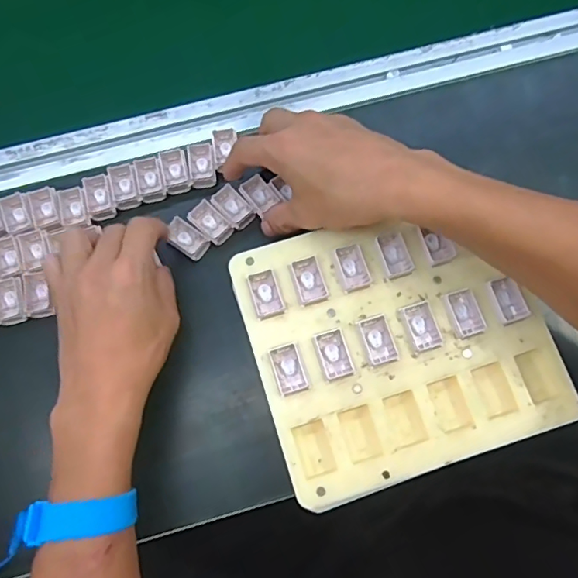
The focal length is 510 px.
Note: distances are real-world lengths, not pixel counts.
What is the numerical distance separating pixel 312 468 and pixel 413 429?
2.86 inches

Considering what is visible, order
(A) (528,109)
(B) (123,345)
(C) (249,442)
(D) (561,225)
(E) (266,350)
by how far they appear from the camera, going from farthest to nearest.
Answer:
(A) (528,109) > (C) (249,442) > (E) (266,350) > (B) (123,345) > (D) (561,225)

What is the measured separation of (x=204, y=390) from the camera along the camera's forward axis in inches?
15.40

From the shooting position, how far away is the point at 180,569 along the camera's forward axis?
454mm

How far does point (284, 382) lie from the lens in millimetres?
348

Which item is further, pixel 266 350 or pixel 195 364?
pixel 195 364

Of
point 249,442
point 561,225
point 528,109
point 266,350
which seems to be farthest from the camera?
point 528,109

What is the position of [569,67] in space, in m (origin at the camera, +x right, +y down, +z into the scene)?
(0.253, -0.200, 0.457)

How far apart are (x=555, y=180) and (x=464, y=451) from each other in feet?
0.811

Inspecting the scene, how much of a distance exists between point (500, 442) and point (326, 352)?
12.7 cm

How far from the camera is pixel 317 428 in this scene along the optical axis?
344 mm

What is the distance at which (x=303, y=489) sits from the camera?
0.327 metres

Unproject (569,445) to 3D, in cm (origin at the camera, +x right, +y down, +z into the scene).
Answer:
(26.3, 14.7, 47.6)

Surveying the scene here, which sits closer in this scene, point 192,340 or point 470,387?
point 470,387

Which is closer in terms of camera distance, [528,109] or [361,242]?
[361,242]

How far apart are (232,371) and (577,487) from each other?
12.68 inches

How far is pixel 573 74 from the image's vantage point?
0.455 meters

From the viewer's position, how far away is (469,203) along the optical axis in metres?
0.293

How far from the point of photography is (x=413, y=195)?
0.299 metres

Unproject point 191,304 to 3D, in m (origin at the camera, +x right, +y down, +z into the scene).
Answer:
(-0.078, 0.013, 0.405)

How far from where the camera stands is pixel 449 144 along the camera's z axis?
1.456 ft

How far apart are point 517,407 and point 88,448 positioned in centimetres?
27.7

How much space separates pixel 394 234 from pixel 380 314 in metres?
0.062
